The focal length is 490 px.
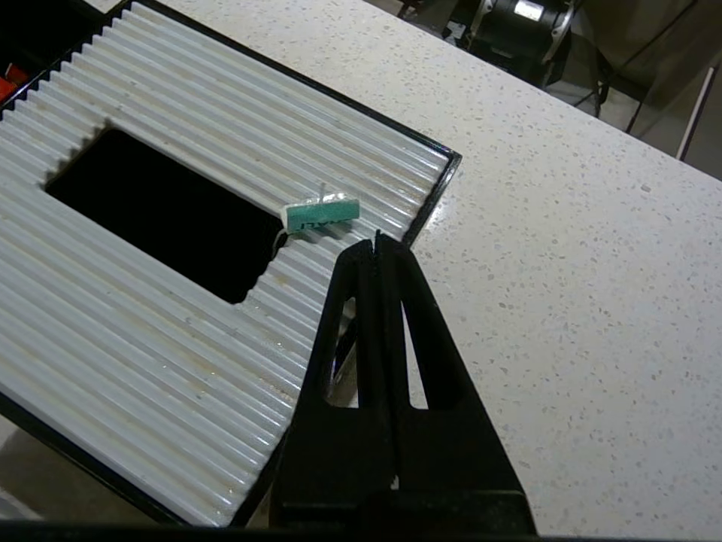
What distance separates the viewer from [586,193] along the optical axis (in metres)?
0.354

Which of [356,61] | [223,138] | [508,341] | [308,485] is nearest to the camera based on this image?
[308,485]

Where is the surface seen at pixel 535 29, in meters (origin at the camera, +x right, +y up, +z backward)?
(0.357, 0.496, -1.019)

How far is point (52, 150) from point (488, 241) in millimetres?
258

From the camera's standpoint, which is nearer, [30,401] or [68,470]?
[30,401]

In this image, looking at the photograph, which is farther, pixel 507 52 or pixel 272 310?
pixel 507 52

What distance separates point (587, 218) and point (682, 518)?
18.7 centimetres

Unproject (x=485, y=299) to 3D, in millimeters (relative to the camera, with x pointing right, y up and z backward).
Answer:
(78, -18, -311)

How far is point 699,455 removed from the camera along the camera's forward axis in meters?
0.288

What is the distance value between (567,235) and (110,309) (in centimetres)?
29.8

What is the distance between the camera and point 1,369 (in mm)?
114

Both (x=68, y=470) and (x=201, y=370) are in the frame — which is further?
(x=68, y=470)

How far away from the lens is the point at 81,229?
0.132m

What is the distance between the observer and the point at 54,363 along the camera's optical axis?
0.380 ft

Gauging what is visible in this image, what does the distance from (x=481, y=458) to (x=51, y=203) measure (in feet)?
0.432

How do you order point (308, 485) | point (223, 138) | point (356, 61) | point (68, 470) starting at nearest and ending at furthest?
point (308, 485), point (223, 138), point (68, 470), point (356, 61)

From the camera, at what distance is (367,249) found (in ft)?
0.416

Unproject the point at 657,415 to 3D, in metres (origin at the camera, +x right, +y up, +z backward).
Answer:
(0.175, -0.085, -0.294)

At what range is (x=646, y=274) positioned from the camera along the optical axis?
33.3cm

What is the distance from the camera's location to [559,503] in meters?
0.267

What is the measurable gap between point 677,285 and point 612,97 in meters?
1.390

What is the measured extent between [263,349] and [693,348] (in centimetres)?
30.3

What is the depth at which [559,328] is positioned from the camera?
309mm
